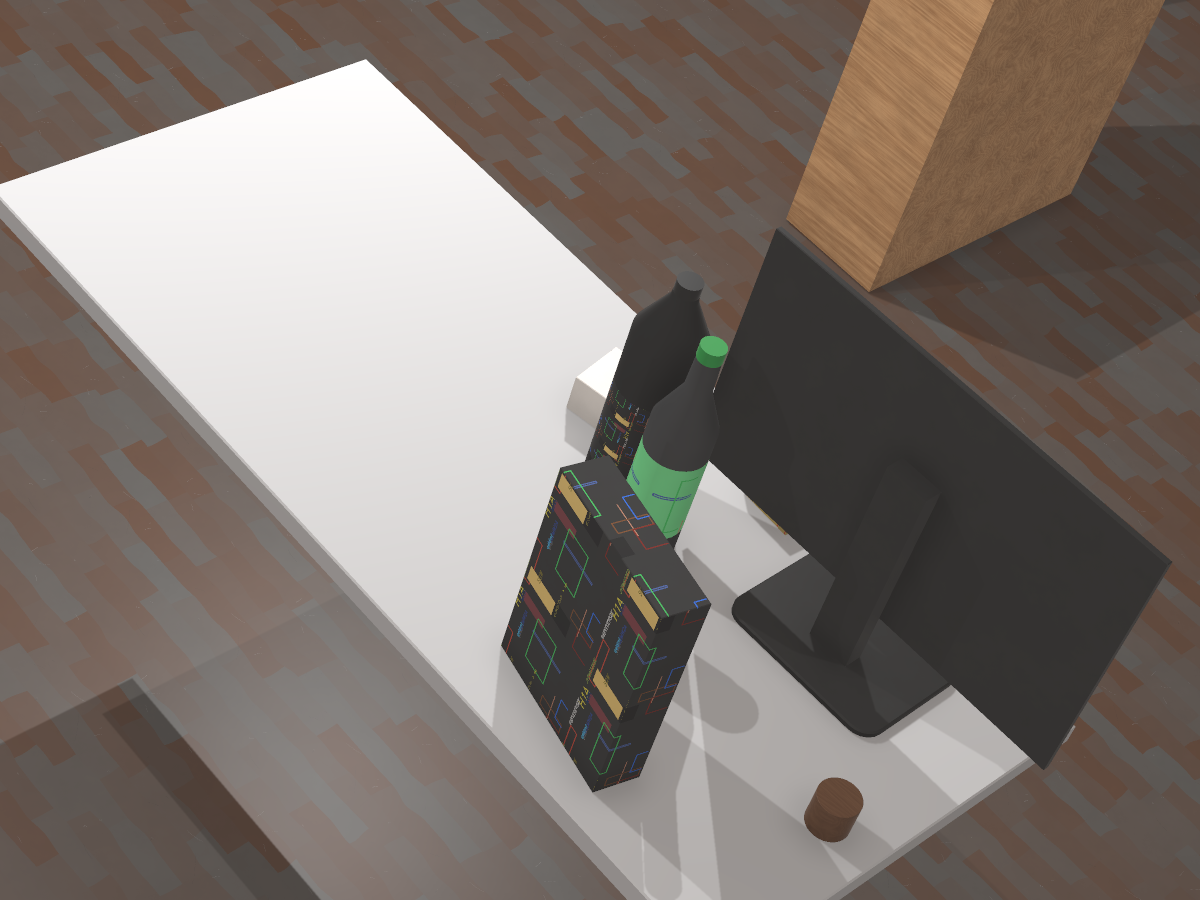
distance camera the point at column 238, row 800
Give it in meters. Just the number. 3.37
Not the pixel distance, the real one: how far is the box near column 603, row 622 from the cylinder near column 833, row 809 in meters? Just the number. 0.32
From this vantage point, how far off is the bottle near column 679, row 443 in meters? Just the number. 2.65
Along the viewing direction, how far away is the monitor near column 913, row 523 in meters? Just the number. 2.57
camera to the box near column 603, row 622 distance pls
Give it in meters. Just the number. 2.44
